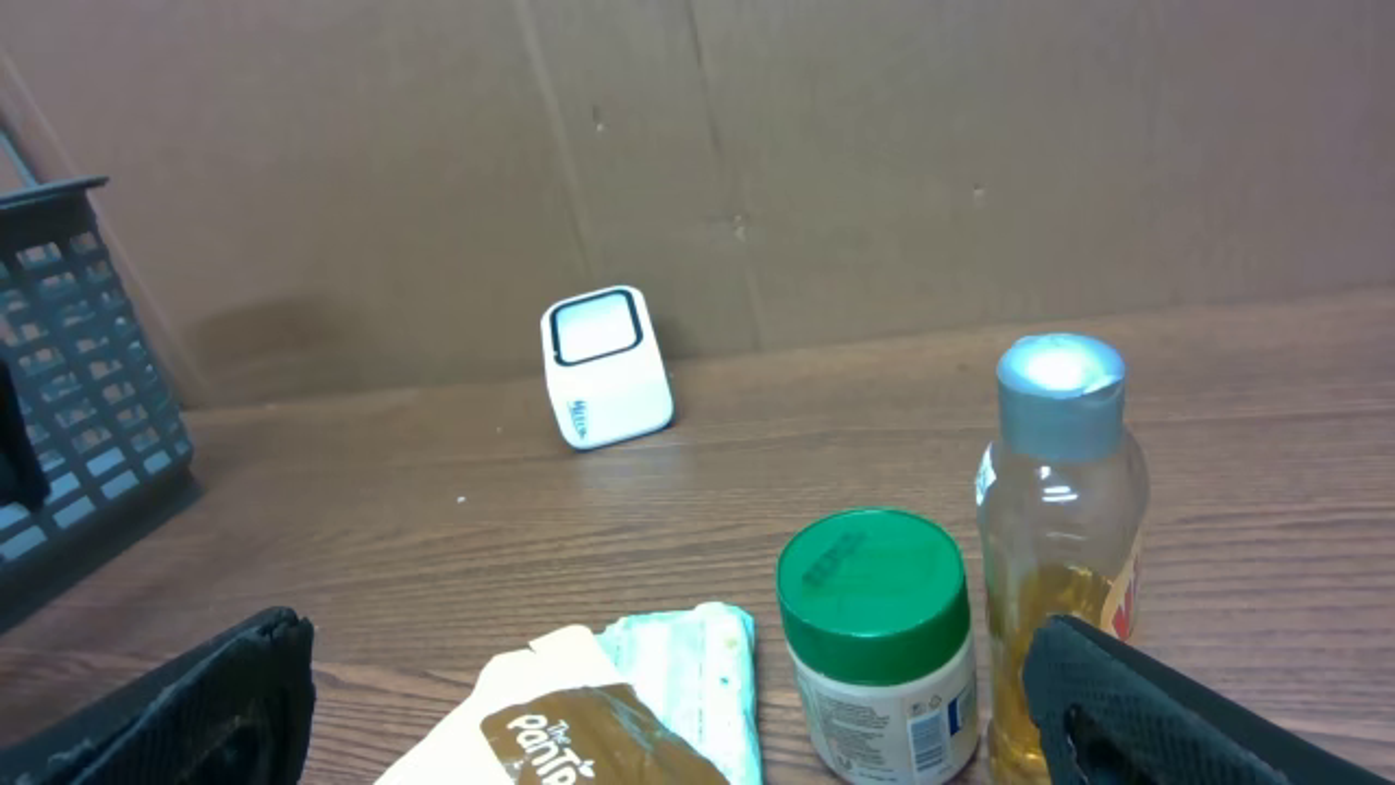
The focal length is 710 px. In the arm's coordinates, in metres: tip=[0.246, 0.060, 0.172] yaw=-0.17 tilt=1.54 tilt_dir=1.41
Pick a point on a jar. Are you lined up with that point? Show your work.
Jar: at (868, 574)
Spot straight below the gripper: below the image
Gap right in the image ≈ 0.037 m
Gap up in the image ≈ 0.120 m
Image right, in the arm's axes = (cos(yaw), sin(yaw)) = (cos(-0.17), sin(-0.17)) = (0.986, -0.169)
Image up, in the arm's axes = (-sin(yaw), cos(yaw)) = (0.169, 0.986)
Move = gap right × image right + gap up × image up = 0.037 × (0.986, -0.169) + 0.120 × (0.169, 0.986) = (0.057, 0.112) m
New position = tip + move = (0.246, 0.060) + (0.057, 0.112) = (0.303, 0.172) m
Length of the move = √(0.057² + 0.112²) = 0.126 m
Lined up (within 0.02 m)? 0.126 ≥ 0.02, so no
